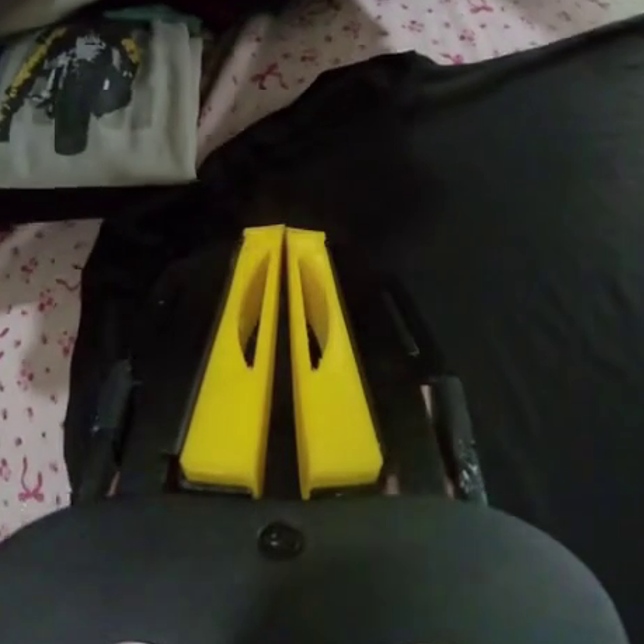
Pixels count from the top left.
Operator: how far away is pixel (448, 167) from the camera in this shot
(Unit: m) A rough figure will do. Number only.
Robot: 0.23
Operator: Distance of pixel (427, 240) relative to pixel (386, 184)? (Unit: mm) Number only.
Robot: 42
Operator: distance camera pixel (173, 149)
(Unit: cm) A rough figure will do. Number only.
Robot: 18
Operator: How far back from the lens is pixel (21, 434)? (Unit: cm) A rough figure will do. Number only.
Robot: 21
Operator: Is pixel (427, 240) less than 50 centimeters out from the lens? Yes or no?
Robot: yes
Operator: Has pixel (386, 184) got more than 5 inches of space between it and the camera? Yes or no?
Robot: yes
